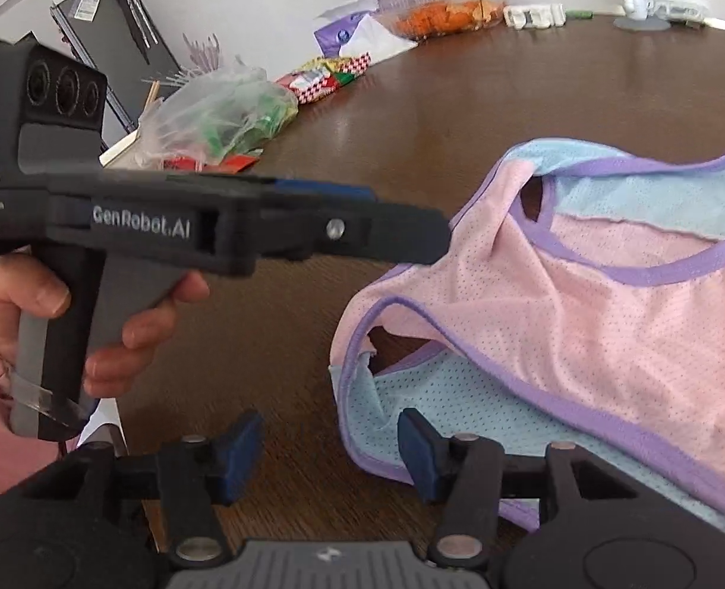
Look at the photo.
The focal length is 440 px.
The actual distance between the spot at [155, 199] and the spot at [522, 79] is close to forty-one centimetres.
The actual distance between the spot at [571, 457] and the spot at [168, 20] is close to two hundred eighty-seven centimetres.
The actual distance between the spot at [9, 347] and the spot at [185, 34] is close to two hundred fifty-six centimetres.
